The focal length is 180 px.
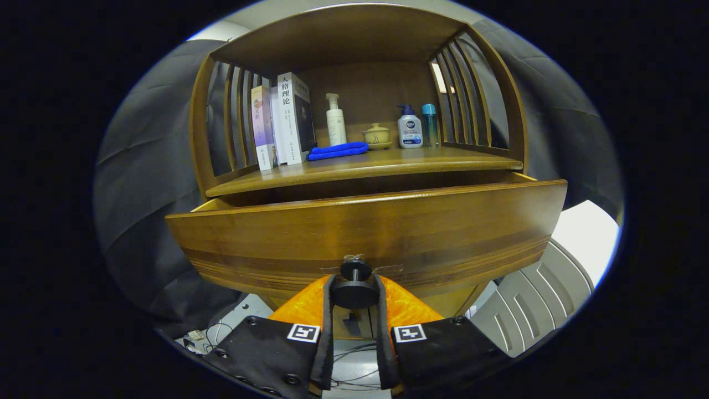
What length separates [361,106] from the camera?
47.3 cm

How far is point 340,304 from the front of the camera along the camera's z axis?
11.4 cm

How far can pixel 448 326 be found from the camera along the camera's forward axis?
2.32 inches

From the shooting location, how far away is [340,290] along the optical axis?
0.369 ft

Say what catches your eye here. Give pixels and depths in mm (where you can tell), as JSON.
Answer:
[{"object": "pale floor", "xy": [354, 360]}, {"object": "drawer", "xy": [365, 232], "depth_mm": 136}, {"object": "folded blue cloth", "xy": [338, 151], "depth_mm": 377}, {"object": "white pump bottle", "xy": [335, 119], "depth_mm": 399}, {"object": "labelled pump bottle", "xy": [410, 128], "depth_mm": 413}, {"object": "countertop", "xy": [388, 162]}]

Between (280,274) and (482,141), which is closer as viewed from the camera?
(280,274)

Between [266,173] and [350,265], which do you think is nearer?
[350,265]

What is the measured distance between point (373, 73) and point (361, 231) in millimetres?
581

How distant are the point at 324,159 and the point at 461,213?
304 mm

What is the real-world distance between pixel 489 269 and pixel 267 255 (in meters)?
0.231

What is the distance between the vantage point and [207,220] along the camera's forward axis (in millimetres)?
139

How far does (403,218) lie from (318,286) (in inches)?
3.36

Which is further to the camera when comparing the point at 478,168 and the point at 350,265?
the point at 478,168

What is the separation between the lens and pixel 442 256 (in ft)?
0.471

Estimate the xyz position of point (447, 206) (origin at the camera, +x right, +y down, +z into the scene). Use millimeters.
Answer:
(67, -1, 126)

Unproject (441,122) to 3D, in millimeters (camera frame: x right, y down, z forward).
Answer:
(252, -296, 453)

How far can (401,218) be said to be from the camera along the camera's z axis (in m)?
0.131

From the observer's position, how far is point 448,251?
0.142 metres
